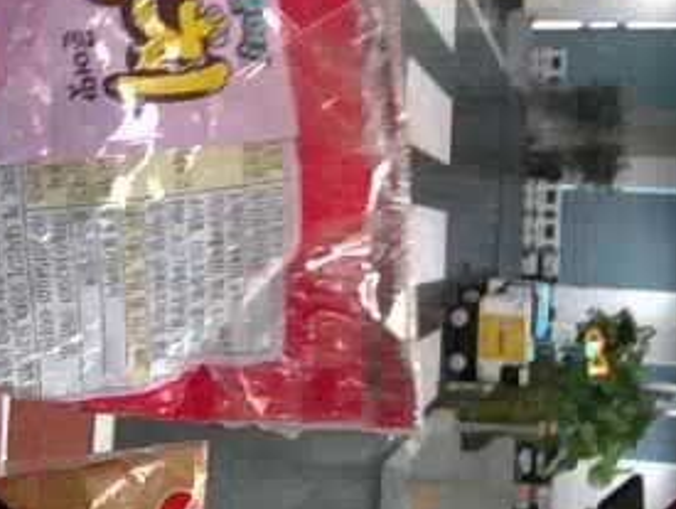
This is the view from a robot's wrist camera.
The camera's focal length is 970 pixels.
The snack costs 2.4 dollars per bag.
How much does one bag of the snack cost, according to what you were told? One bag costs 2.4 dollars.
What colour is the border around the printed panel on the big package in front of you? The border is red.
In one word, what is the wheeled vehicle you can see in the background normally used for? Transport
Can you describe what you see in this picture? A shiny red and pink plastic package with printed text is close to the camera, with part of a brown packet below it and a sideways street scene with a crosswalk, a vehicle and greenery behind.
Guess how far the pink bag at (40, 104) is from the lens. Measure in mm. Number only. 190
